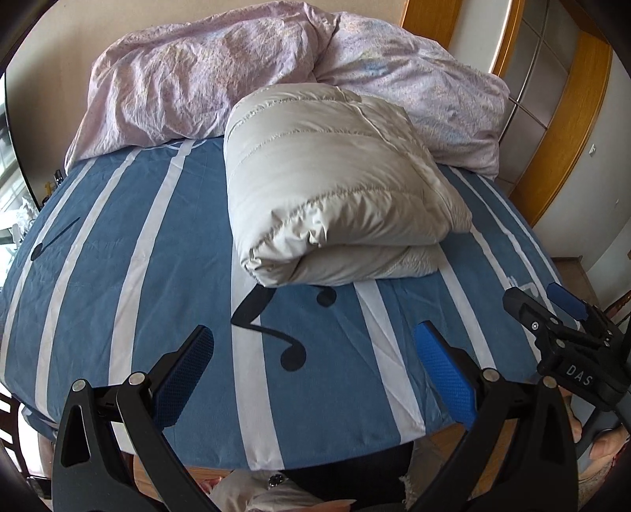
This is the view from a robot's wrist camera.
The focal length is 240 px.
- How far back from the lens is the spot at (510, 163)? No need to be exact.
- 43 inches
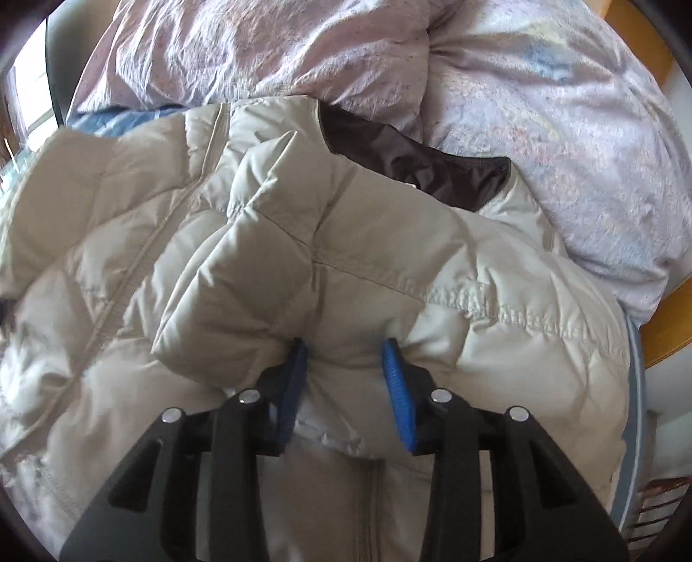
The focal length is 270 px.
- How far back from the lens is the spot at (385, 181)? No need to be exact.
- 7 inches
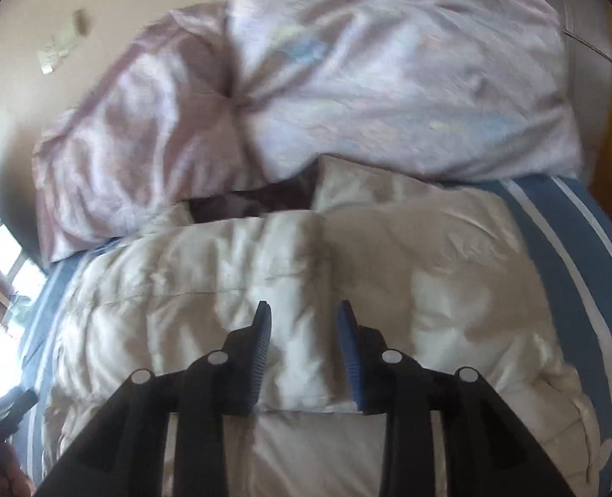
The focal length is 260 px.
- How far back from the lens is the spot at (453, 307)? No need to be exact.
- 6 inches
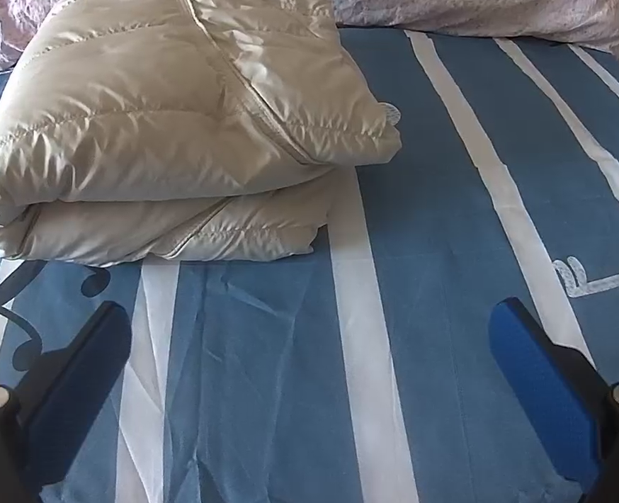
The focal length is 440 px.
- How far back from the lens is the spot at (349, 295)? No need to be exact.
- 11 inches
